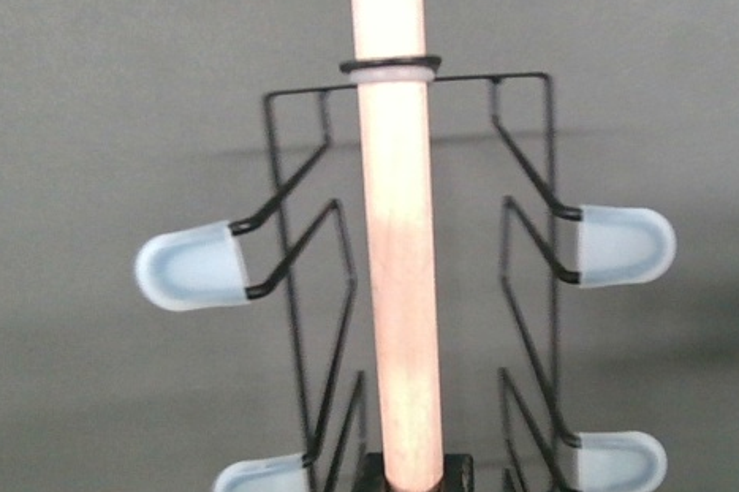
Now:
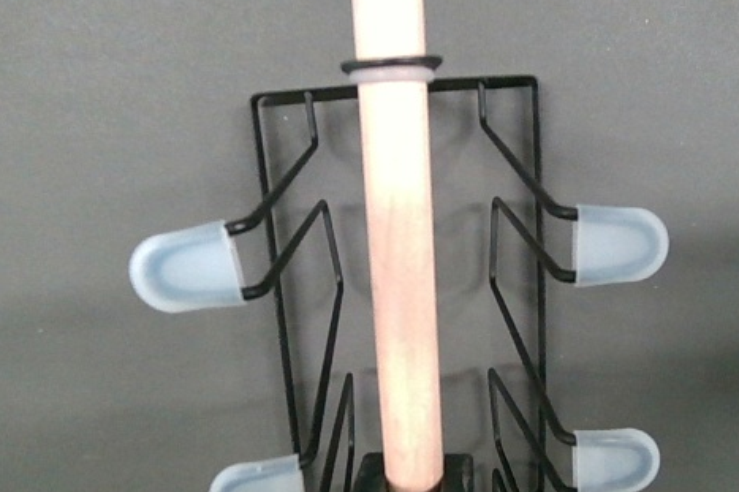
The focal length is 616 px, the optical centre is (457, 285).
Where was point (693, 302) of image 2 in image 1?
[656, 280]
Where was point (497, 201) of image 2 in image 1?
[506, 197]
